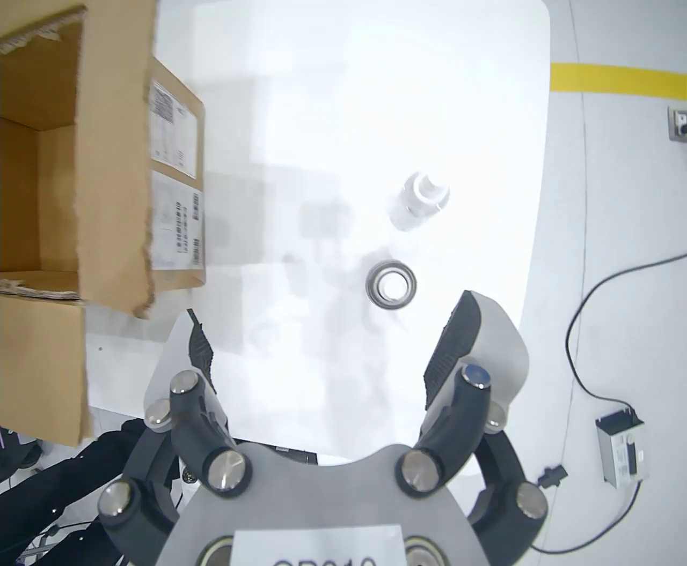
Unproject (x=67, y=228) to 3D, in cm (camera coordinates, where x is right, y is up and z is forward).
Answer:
(-40.0, 7.1, 37.0)

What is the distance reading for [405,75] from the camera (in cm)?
29.6

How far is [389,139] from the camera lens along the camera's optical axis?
0.304m

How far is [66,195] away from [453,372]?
0.545m

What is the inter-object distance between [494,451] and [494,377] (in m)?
0.022

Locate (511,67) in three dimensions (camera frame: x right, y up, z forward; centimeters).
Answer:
(20.7, 24.3, 28.0)

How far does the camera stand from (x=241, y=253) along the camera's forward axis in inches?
13.41

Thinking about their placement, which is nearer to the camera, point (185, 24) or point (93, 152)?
point (93, 152)

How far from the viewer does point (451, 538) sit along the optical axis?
0.047m

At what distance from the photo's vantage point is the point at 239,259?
1.121ft

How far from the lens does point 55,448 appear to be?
1.030 meters

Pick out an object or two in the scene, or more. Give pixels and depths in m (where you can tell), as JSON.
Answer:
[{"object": "bottle", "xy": [418, 202], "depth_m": 0.202}, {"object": "ring", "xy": [390, 284]}]

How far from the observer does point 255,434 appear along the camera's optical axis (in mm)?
354

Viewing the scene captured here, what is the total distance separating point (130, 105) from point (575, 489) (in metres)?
1.361

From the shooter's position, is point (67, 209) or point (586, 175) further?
point (586, 175)

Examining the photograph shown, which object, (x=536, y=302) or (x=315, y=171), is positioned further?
(x=536, y=302)

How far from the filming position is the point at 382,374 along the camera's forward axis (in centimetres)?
32.4

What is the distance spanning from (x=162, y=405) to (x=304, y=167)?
0.300 meters
